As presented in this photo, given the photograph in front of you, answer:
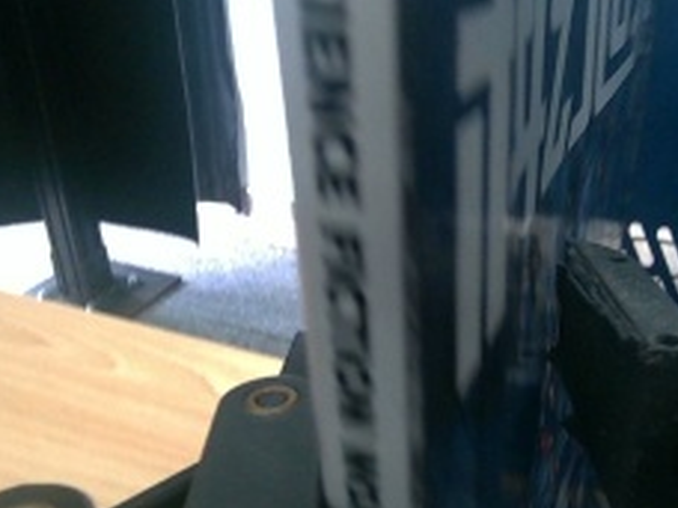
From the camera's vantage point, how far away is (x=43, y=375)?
15.48 inches

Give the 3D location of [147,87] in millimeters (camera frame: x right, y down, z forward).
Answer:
(-383, -339, 1380)

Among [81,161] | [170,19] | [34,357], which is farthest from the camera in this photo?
[81,161]

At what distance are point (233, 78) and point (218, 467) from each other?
1.864 meters

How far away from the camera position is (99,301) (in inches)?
64.57

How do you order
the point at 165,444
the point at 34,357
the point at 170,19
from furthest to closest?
1. the point at 170,19
2. the point at 34,357
3. the point at 165,444

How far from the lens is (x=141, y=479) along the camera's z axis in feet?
1.053

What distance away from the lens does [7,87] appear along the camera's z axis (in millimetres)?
1408

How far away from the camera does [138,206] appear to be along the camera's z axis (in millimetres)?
1510

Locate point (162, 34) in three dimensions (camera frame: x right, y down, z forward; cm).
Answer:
(-33.8, -42.9, 131.8)

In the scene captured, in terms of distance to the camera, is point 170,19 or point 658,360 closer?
point 658,360

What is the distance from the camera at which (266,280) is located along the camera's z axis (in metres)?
1.737

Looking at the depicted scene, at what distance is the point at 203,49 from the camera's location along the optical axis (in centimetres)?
177.3

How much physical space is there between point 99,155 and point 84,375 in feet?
3.891

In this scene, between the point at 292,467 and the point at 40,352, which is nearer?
the point at 292,467

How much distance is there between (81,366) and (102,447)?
0.239 feet

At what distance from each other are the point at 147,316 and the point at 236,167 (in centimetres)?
57.0

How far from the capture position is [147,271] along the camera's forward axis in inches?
69.89

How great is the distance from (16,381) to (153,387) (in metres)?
0.077

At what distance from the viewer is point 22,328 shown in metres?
0.437

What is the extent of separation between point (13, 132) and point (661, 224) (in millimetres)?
1469

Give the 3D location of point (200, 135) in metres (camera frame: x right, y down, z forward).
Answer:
(-0.381, -0.336, 1.900)

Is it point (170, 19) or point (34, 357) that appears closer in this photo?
point (34, 357)
